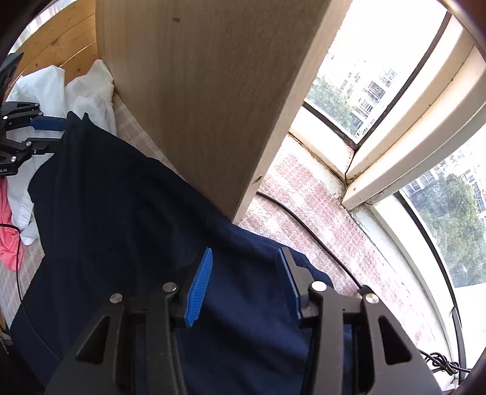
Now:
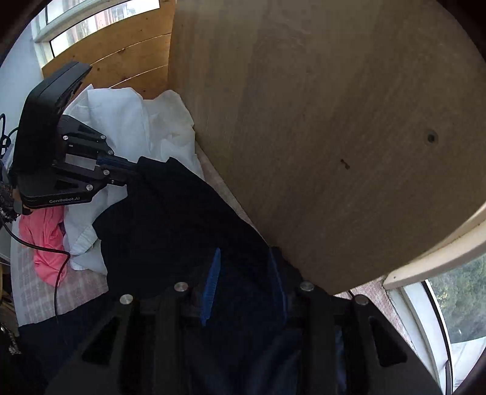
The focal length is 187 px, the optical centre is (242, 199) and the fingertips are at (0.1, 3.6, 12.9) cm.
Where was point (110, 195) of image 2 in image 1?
[37, 162]
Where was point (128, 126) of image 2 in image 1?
[47, 94]
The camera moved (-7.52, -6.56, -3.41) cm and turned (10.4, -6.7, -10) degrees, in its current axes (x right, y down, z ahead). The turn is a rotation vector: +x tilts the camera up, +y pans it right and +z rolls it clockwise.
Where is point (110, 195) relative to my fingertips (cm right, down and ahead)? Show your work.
In image 1: (37, 162)
Lens distortion: too large to triangulate
Depth by eye ≈ 22.2 cm
Right of the camera ≈ -19.2 cm
Down from the camera ≈ -0.6 cm
From the fingertips = (right, down, depth) − fingertips = (-19.2, -0.6, 22.2) − (0.1, 3.6, 12.9) = (-19.3, -4.2, 9.3) cm
Between the fingers? no
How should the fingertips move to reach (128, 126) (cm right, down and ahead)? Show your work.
In image 1: (47, 94)
Lens distortion: too large to triangulate
Depth by eye ≈ 21.1 cm
Right of the camera ≈ -16.0 cm
Down from the camera ≈ -10.2 cm
From the fingertips = (right, down, depth) − fingertips = (-16.0, -10.2, 21.1) − (0.1, 3.6, 12.9) = (-16.1, -13.8, 8.2) cm
Between the fingers? no
